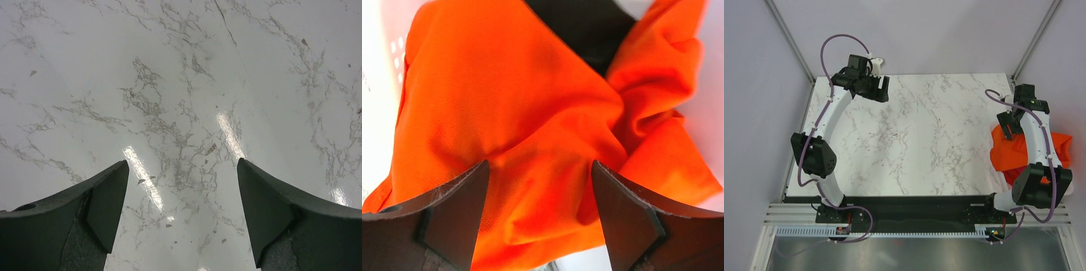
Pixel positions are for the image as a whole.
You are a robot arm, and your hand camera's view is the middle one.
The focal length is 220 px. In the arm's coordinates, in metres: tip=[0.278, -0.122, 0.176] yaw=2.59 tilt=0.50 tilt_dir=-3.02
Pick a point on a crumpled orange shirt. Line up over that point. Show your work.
Crumpled orange shirt: at (503, 113)
Spot straight below the gripper: (534, 160)
Offset right in the image ≈ -0.013 m
Offset up in the image ≈ 0.029 m
Image right, in the arm's axes = (cos(yaw), sin(yaw)) = (cos(2.59), sin(2.59)) = (-0.852, 0.524)
Image up, in the arm's axes = (-sin(yaw), cos(yaw)) = (-0.524, -0.852)
Move = offset right × image right + offset up × image up = -0.013 × (-0.852, 0.524) + 0.029 × (-0.524, -0.852) = (-0.004, -0.032) m
Goal = tip + move = (0.278, -0.122) + (-0.004, -0.032) = (0.274, -0.154) m
Distance to move = √((-0.004)² + (-0.032)²) = 0.032 m
Lined up before moving (within 0.02 m)? 0.032 ≥ 0.02, so no
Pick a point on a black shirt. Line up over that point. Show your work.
Black shirt: at (583, 22)
Spot straight below the gripper: (534, 160)
Offset right in the image ≈ 0.075 m
Offset up in the image ≈ 0.079 m
Image right, in the arm's axes = (cos(yaw), sin(yaw)) = (cos(2.59), sin(2.59)) = (-0.852, 0.524)
Image up, in the arm's axes = (-sin(yaw), cos(yaw)) = (-0.524, -0.852)
Move = offset right × image right + offset up × image up = 0.075 × (-0.852, 0.524) + 0.079 × (-0.524, -0.852) = (-0.105, -0.028) m
Goal = tip + move = (0.278, -0.122) + (-0.105, -0.028) = (0.173, -0.150) m
Distance to move = √((-0.105)² + (-0.028)²) = 0.109 m
Lined up before moving (within 0.02 m)? 0.109 ≥ 0.02, so no
